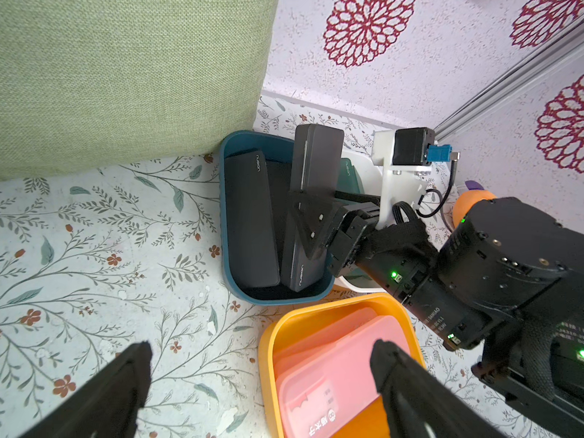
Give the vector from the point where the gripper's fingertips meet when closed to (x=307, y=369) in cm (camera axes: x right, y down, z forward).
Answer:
(2.7, 11.9, 20.2)

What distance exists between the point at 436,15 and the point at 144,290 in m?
0.672

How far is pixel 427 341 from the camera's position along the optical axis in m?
0.492

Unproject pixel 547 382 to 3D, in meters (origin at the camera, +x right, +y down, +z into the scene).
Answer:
(0.154, 0.093, 0.167)

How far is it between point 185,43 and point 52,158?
18.3cm

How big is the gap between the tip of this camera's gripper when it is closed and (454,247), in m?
0.159

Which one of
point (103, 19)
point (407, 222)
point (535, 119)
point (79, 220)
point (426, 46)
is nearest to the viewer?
point (103, 19)

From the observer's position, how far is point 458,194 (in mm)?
728

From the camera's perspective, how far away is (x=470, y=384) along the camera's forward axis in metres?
0.508

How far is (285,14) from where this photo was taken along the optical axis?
16.88 inches

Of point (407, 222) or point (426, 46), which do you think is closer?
point (407, 222)

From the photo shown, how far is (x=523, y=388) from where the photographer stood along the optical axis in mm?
175

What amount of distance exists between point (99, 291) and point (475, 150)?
96.5 centimetres

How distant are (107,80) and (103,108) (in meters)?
0.031

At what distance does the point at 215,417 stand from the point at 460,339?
0.882ft

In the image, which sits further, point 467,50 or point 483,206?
point 467,50

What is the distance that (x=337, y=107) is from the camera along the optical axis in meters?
0.635

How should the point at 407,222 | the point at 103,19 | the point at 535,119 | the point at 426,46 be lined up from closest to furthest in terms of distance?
the point at 103,19, the point at 407,222, the point at 426,46, the point at 535,119

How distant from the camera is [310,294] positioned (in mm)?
334

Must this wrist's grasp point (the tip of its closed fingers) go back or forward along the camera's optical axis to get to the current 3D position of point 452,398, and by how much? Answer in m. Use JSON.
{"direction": "back", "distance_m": 0.032}

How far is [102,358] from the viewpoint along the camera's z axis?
0.248 metres

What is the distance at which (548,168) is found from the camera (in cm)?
65.3

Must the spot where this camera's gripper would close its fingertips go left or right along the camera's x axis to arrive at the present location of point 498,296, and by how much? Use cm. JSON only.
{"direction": "right", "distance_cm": 13.7}

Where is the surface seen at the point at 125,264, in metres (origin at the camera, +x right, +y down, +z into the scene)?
(-0.209, 0.054, 0.288)

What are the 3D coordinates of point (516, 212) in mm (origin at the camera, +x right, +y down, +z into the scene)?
(149, -4, 180)

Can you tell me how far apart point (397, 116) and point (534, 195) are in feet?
1.241

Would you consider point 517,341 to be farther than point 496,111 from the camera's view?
No
